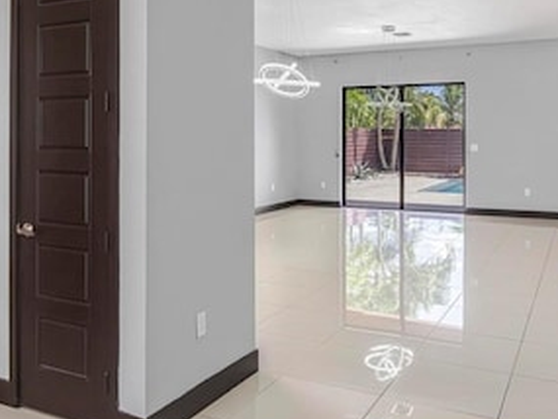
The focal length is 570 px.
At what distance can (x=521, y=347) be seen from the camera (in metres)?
3.84

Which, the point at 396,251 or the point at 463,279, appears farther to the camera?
the point at 396,251

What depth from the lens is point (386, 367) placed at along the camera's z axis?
3597 millimetres

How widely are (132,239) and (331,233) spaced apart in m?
5.70

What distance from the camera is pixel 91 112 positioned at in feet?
8.92

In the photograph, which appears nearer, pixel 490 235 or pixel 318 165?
pixel 490 235

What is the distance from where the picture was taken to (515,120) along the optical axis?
9.20 metres

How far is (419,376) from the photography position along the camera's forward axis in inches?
135

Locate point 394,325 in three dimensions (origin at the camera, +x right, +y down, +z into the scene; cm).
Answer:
(87, 84, 434)

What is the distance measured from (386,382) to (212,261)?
4.05ft

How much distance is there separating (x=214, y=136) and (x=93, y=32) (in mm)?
792

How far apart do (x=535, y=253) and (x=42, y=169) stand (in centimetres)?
572

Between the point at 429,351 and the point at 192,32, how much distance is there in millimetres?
2515

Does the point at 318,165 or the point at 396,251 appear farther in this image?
the point at 318,165

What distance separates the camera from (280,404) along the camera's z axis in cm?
313

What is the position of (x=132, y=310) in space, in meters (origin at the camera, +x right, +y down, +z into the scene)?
(-0.66, 0.44, 2.71)

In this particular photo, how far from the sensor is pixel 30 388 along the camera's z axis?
3098 millimetres

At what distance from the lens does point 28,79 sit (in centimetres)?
290

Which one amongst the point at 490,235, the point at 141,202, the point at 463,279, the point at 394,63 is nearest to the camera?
the point at 141,202

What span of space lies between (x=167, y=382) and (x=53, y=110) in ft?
4.68

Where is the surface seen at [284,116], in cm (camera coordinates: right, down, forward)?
(13, -180, 1069)

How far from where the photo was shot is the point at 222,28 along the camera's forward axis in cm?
300

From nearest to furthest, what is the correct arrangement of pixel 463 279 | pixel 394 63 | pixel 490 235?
pixel 463 279
pixel 490 235
pixel 394 63
